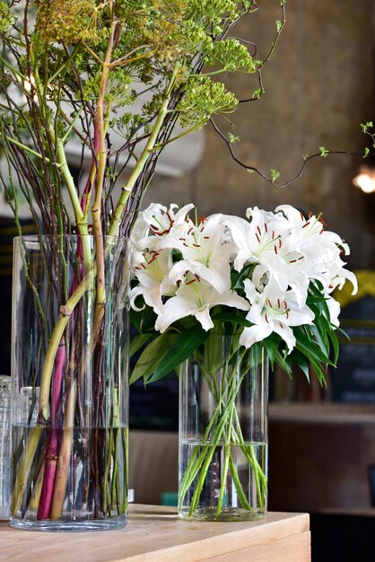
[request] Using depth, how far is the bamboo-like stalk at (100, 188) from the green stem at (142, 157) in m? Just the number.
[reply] 0.11
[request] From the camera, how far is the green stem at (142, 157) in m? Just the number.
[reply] 2.49
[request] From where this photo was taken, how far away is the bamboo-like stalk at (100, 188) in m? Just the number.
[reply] 2.42
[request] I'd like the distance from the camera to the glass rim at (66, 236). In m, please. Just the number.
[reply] 2.39
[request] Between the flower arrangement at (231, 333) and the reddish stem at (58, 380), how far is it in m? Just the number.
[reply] 0.37
